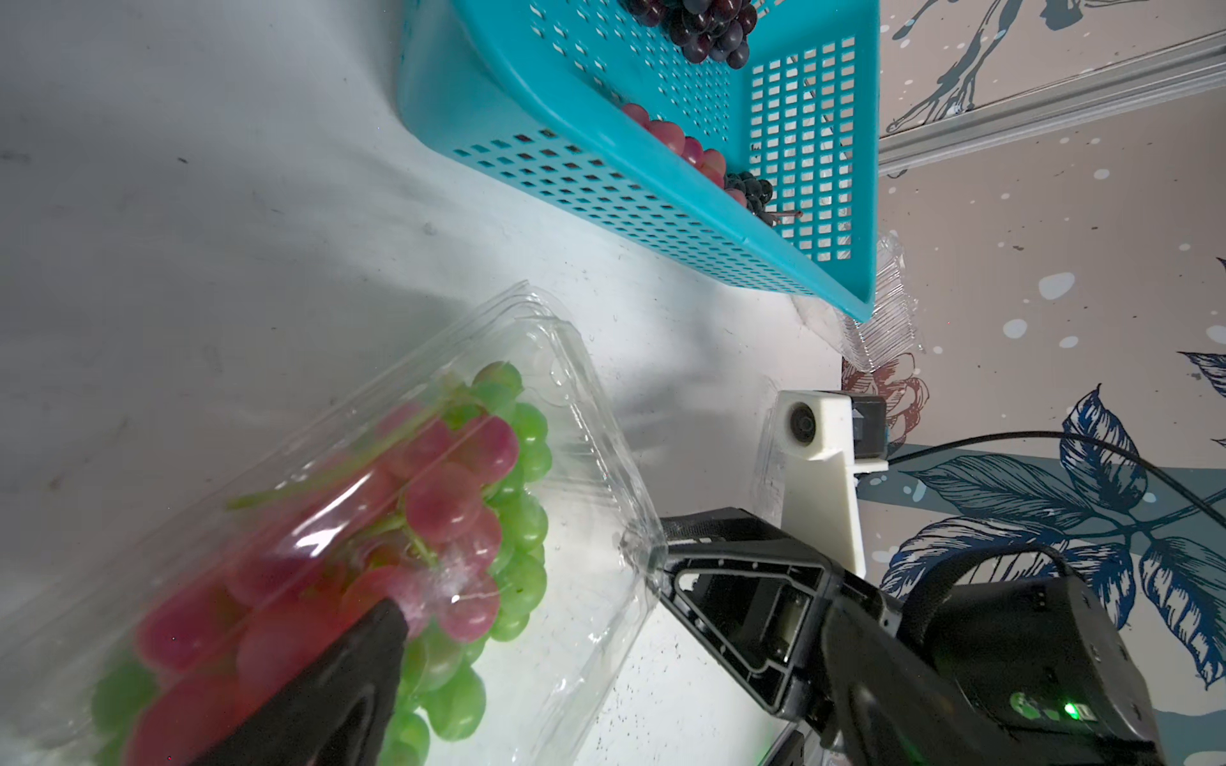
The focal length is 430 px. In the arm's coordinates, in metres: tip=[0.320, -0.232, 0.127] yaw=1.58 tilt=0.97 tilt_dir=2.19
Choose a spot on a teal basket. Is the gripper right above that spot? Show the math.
Teal basket: at (521, 75)
Spot straight below the gripper: (391, 519)
Offset right in the picture ≈ -0.020 m, after correcting for the viewing angle (in raw pixels, the point is right of the landing spot)
Offset up in the picture ≈ 0.105 m
Picture right, in the arm's axes = (cos(yaw), sin(yaw)) = (cos(1.58), sin(1.58)) = (-0.009, 1.000)
Picture up, in the arm's axes = (-sin(yaw), cos(yaw)) = (-1.000, -0.009)
Move = offset right × picture right + offset up × picture up = -0.020 × (-0.009, 1.000) + 0.105 × (-1.000, -0.009) = (-0.105, -0.021) m
Goal = tip + move = (0.320, -0.232) + (-0.105, -0.021) = (0.215, -0.253) m
Distance to move = √((-0.105)² + (-0.021)²) = 0.107 m
Lined up (within 0.02 m)? 0.107 ≥ 0.02, so no
